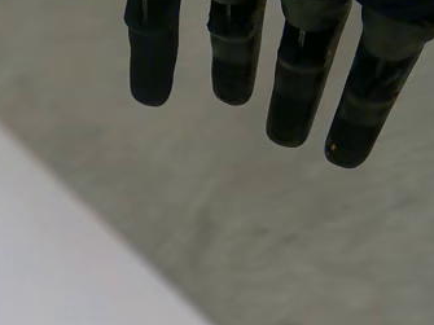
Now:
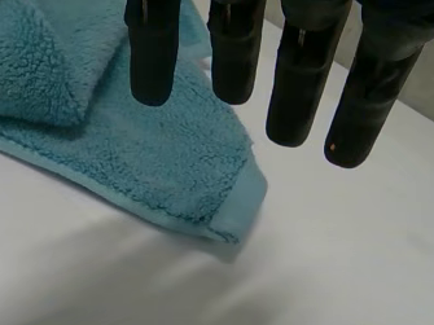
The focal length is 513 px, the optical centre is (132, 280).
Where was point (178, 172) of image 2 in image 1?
out of view
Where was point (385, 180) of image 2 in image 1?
out of view
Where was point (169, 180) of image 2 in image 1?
out of view
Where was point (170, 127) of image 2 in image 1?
out of view
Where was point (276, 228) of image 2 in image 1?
out of view
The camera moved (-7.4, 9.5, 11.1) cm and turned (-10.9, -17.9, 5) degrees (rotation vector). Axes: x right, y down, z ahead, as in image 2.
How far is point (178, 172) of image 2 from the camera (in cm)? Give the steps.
Match in image 1: out of view, so can't triangulate
Estimated depth ~ 25.5 cm
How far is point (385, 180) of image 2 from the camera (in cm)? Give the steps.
Match in image 1: out of view, so can't triangulate
Estimated depth ~ 36.8 cm
